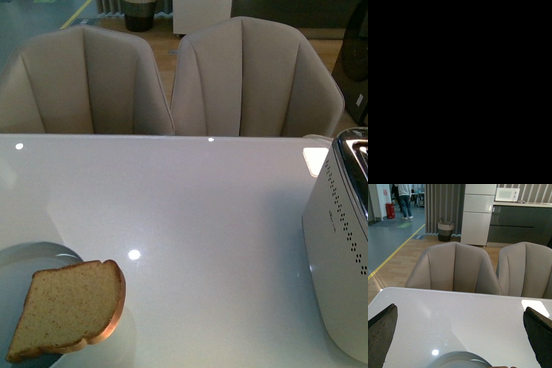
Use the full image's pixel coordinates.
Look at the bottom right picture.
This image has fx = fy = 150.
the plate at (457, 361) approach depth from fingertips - 18 cm
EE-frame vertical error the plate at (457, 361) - 35 cm down
